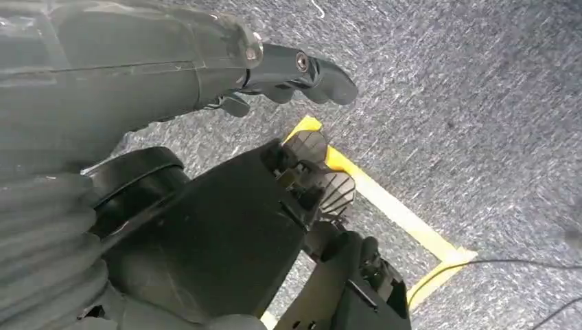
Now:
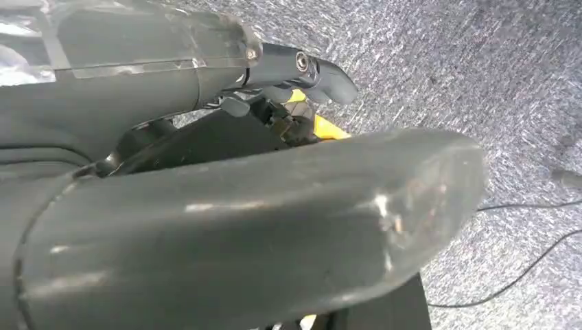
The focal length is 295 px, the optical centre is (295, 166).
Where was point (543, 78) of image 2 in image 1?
[565, 137]
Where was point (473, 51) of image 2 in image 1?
[494, 102]
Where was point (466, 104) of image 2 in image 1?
[482, 153]
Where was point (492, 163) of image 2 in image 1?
[503, 216]
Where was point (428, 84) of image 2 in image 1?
[445, 128]
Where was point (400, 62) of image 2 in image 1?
[419, 103]
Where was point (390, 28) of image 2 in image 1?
[412, 70]
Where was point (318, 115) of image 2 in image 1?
[330, 146]
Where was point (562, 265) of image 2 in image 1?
[569, 329]
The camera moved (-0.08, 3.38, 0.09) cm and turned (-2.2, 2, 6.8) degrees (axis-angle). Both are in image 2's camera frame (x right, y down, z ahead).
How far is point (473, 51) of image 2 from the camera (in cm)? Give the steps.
Match in image 1: (494, 102)
Lens distortion: small
Without the rotation = (494, 102) rotated by (2.2, -2, -6.8) degrees = (472, 69)
Parallax in y = 69 - 51 = 18 px
Pixels from centre = 69 - 166 = -97 px
Depth = (focal length · move down - pixels from centre · move ahead) / parallax = (295 · 3.38 - (-97) · 0.09) / 18 = (997.1 - (-8.73)) / 18 = 1005.83 / 18 = 55.9 cm
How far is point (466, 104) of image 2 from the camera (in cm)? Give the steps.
Match in image 1: (482, 153)
Lens distortion: small
Without the rotation = (482, 153) rotated by (2.2, -2, -6.8) degrees = (465, 121)
Parallax in y = 121 - 104 = 17 px
Pixels from centre = 121 - 166 = -45 px
Depth = (focal length · move down - pixels from centre · move ahead) / parallax = (295 · 3.38 - (-45) · 0.09) / 17 = (997.1 - (-4.05)) / 17 = 1001.15 / 17 = 58.9 cm
